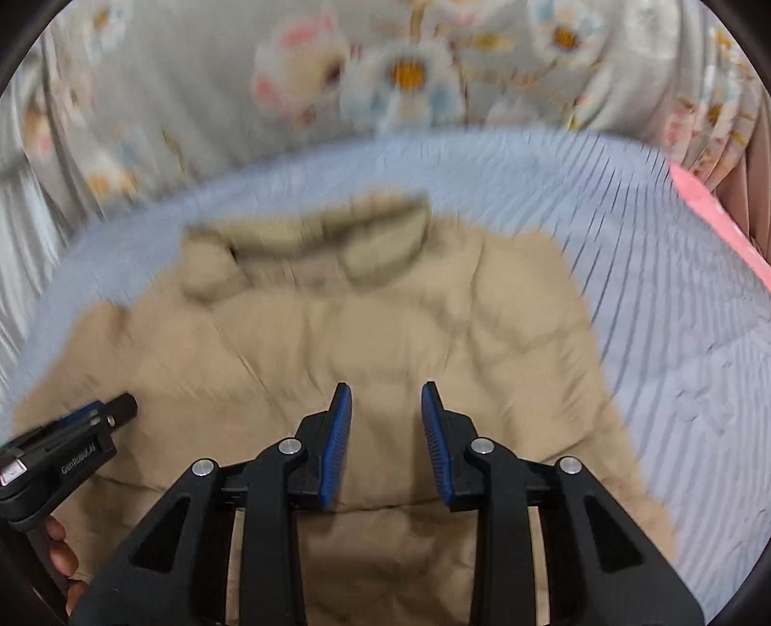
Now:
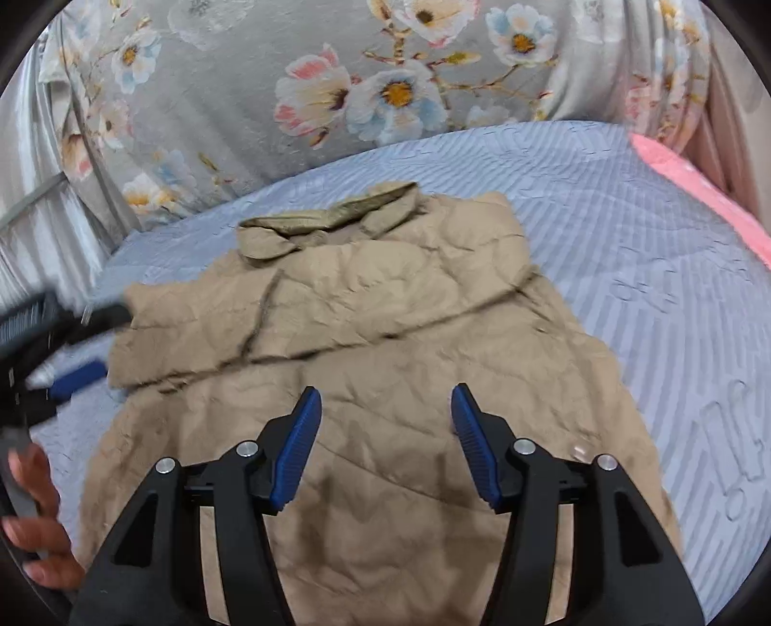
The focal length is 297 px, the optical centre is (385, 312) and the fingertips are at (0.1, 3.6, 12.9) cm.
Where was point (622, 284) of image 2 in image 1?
[684, 393]
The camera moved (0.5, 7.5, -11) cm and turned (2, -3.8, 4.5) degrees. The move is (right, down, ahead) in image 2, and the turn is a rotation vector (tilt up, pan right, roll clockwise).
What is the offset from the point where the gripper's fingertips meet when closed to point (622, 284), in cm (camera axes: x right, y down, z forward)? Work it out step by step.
Same point in image 1: (684, 393)
Lens distortion: too large to triangulate
Depth ≈ 22.0 cm
Right of the camera ≈ 23.2 cm
Down from the camera ≈ -2.7 cm
Offset = (right, down, depth) − fingertips = (23.2, -2.7, 22.0) − (0.1, 3.6, 12.9) = (23.1, -6.3, 9.1) cm
Between the fingers? no
